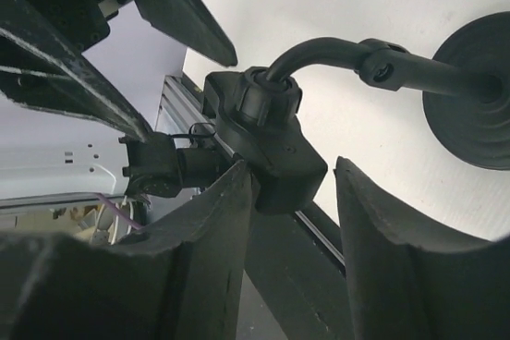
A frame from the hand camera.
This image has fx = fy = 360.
**Question:** What's the horizontal offset of the phone stand near (508, 86) from the tool tip in this view? Roughly is fine. Say it as you would aloud.
**Answer:** Right fifteen centimetres

**Question:** Along the approach direction, how far is the phone stand near (508, 86) past the fingertips? Roughly is fine. Say it as you would aloud.
**Answer:** Nine centimetres

